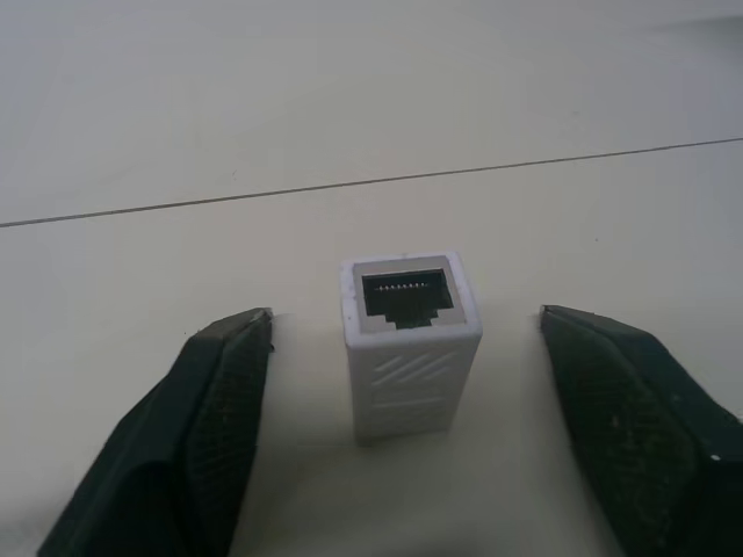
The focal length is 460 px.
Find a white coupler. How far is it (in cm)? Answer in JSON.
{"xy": [409, 344], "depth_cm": 7.5}
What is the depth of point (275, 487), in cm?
8.5
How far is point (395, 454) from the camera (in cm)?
9.1
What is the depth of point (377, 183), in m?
0.144
